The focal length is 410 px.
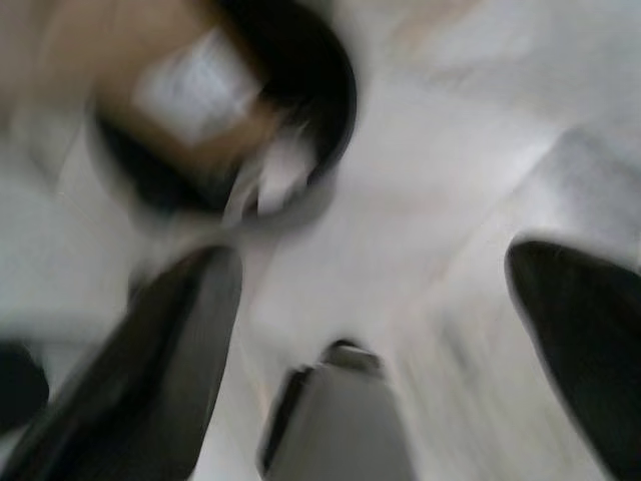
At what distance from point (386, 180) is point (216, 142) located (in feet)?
0.915

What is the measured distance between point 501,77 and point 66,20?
0.615 metres

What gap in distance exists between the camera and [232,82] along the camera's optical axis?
468 millimetres

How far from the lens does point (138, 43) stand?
0.378m

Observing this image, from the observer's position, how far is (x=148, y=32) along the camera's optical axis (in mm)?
380

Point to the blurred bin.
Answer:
(321, 91)

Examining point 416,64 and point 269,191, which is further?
point 416,64

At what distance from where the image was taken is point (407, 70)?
2.265ft

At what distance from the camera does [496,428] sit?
0.599 m

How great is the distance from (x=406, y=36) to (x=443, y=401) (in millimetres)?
600

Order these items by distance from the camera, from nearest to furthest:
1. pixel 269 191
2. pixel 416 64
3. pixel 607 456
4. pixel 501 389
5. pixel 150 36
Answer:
pixel 607 456 < pixel 150 36 < pixel 269 191 < pixel 501 389 < pixel 416 64

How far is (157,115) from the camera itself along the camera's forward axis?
45.9 cm

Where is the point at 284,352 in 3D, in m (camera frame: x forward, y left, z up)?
(0.643, 0.053, -0.188)

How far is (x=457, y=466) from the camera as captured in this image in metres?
0.597

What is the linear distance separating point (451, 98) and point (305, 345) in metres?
0.469

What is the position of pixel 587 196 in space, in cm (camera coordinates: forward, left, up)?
(63.5, -42.3, 5.7)

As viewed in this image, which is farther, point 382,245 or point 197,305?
point 382,245

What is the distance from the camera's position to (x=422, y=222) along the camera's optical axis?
2.136 feet
